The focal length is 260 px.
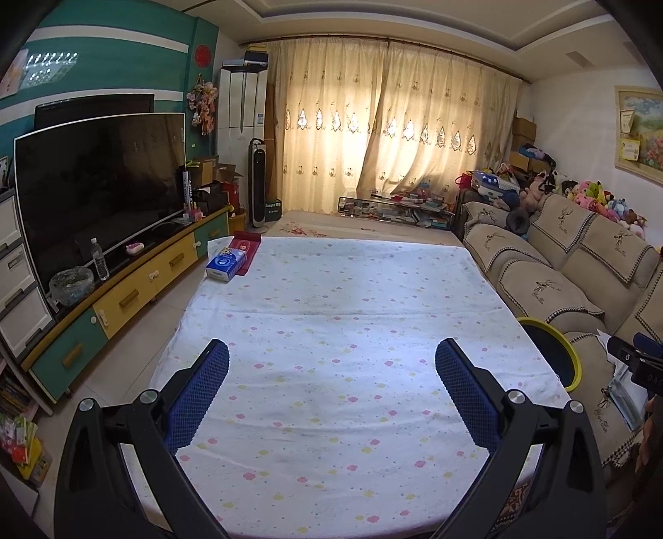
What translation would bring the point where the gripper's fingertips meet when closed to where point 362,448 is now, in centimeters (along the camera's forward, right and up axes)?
(7.9, 3.3, -13.9)

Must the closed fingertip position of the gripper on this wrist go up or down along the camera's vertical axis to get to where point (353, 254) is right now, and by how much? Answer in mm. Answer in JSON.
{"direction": "up", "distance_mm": 76}

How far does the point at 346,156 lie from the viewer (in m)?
2.72

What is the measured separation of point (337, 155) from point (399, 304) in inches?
105.97

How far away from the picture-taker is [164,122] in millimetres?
1361

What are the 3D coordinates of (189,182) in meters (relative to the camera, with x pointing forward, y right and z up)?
(1.741, -1.122, 0.739)

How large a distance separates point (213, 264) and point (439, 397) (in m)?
0.43

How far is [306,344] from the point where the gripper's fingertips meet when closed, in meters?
0.21

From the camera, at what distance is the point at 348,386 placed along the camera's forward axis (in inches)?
10.93

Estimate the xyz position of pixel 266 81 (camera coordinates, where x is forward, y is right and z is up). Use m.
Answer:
(2.033, -0.651, 1.992)

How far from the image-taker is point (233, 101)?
79.10 inches

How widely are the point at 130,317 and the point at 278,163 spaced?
2.31m

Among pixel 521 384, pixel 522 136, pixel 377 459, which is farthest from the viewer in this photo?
pixel 522 136

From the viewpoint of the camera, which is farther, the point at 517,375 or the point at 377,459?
the point at 517,375

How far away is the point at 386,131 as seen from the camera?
250.1cm

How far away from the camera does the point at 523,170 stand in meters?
1.93

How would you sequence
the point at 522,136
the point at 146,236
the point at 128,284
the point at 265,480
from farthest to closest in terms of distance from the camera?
1. the point at 522,136
2. the point at 146,236
3. the point at 128,284
4. the point at 265,480

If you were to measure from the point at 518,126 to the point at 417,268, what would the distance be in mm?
3006

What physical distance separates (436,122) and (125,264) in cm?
312.7

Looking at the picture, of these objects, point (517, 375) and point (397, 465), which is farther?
point (517, 375)

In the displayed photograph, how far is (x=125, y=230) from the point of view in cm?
127.7

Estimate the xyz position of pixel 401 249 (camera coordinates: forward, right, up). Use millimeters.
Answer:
(577, 170, 56)

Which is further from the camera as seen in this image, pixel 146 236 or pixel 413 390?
pixel 146 236

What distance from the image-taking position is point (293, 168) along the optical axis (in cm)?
282.2

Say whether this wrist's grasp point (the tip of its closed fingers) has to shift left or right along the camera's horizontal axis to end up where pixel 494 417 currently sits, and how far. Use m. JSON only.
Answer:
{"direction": "right", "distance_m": 0.050}

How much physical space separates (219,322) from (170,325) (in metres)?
1.23

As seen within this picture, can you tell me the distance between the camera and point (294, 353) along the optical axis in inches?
12.53
